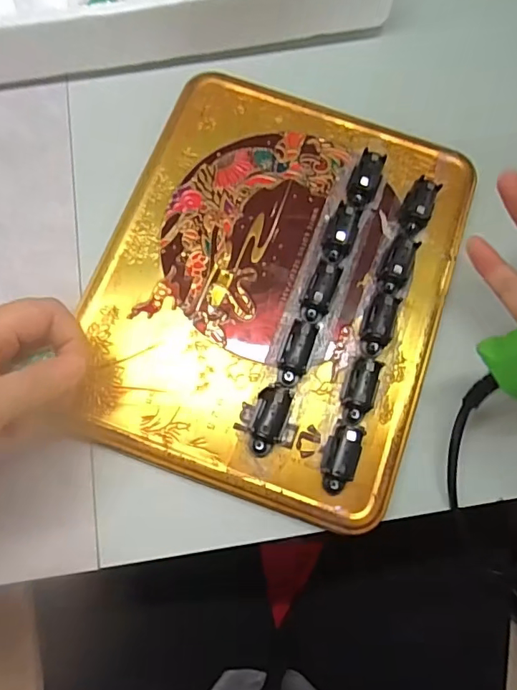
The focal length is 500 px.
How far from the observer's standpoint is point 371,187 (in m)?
0.298

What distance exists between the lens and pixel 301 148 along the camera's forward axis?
0.310 meters

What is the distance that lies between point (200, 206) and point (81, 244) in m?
0.078

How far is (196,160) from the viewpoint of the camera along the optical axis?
11.96 inches

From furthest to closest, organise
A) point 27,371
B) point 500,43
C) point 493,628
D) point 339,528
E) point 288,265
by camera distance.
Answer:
point 493,628, point 500,43, point 288,265, point 339,528, point 27,371

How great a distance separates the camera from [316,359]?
0.274 m

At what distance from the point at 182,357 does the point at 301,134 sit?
0.522ft

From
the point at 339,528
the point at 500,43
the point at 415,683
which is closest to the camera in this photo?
the point at 339,528

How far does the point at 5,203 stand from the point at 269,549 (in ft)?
1.515

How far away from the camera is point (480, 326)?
0.290 meters

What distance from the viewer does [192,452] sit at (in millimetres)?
262

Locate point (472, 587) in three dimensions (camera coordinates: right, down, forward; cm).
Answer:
(19.5, 22.0, 45.5)

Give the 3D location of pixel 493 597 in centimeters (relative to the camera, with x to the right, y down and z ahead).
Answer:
(20.6, 22.1, 43.7)

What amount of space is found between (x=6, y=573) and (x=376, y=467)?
19.9cm

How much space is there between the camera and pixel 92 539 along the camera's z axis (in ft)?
0.861

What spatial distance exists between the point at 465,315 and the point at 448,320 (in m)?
0.010

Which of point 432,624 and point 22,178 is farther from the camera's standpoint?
point 432,624

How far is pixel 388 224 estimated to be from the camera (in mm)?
300

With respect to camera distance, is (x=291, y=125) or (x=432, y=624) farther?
(x=432, y=624)

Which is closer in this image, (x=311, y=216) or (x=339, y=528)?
(x=339, y=528)

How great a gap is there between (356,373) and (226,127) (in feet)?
0.571

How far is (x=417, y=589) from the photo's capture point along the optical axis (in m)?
0.497

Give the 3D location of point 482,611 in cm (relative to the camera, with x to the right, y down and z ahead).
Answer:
(20.0, 23.6, 44.4)
